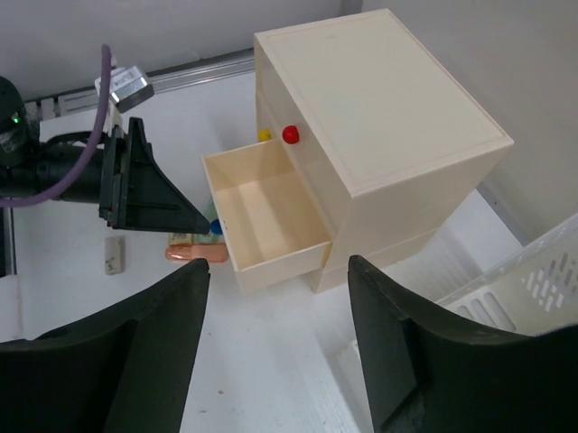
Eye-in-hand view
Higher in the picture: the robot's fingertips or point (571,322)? The robot's fingertips.
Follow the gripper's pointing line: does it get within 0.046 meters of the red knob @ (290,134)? No.
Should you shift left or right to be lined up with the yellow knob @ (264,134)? Left.
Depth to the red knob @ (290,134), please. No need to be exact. About 0.36 meters.
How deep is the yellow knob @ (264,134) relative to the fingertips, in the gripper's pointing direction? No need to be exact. About 0.30 meters.
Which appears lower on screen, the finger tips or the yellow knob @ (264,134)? The finger tips.
